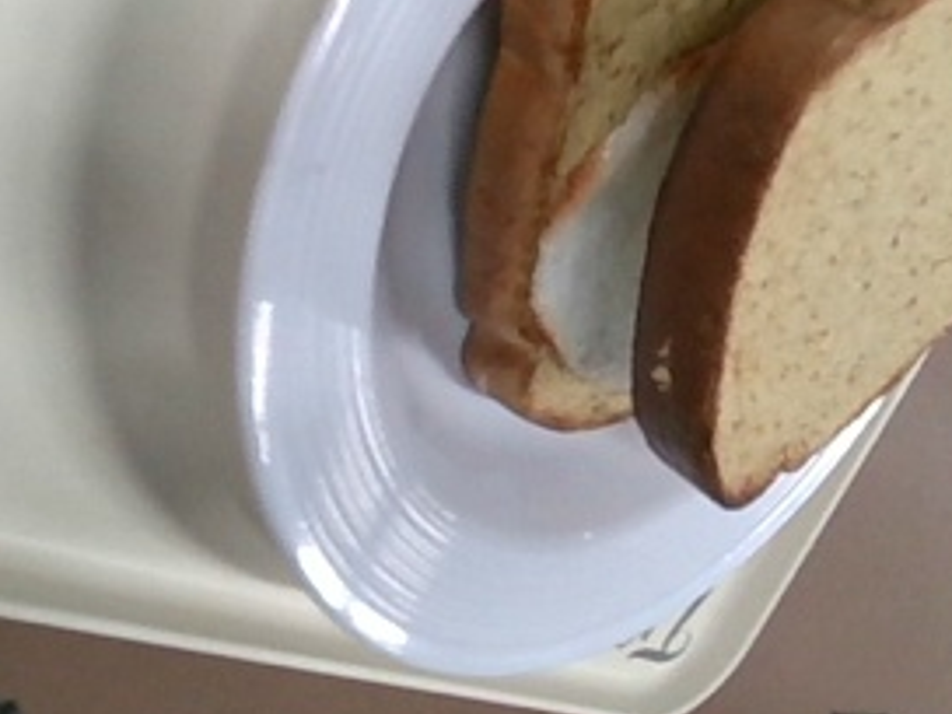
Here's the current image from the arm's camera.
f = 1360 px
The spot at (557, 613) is 16 millimeters above the table.
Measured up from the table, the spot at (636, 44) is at 41 millimeters.
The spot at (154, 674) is 0 millimeters above the table.
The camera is 206 millimeters above the table.
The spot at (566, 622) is 17 millimeters above the table.
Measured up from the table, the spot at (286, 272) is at 29 millimeters.
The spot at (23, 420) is 0 millimeters above the table.
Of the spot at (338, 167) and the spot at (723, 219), the spot at (338, 167) is lower.
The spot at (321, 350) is 25 millimeters above the table.
